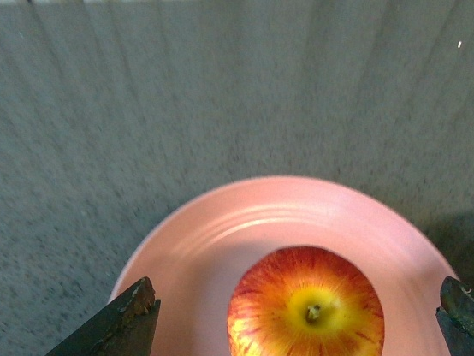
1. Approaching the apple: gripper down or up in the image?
down
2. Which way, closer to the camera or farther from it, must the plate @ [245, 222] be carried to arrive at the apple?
closer
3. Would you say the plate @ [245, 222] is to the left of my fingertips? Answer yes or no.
yes
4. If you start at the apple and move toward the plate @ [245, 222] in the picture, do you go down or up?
up
